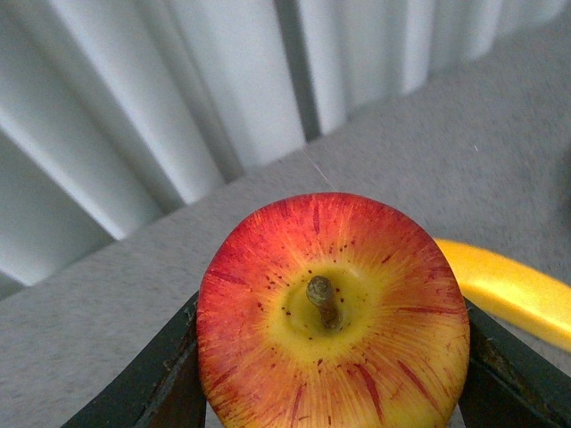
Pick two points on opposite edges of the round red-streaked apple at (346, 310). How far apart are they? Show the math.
Physical span: about 5.7 cm
Edges: (197, 310), (466, 310)
Apparent span = 466 - 197 = 269 px
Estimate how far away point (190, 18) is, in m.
0.30
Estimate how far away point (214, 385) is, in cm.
7.1
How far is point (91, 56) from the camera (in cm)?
26.8
